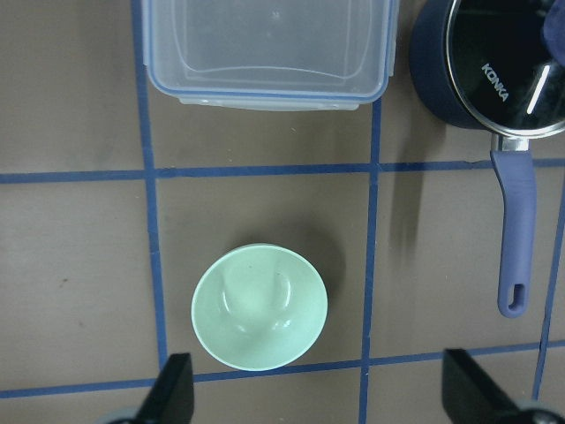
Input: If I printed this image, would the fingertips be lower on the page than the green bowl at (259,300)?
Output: Yes.
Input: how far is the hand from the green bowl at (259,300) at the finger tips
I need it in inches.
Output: About 11.9 inches.
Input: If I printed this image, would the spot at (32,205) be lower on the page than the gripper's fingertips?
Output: No.
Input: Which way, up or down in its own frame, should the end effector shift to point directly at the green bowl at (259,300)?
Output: Down.
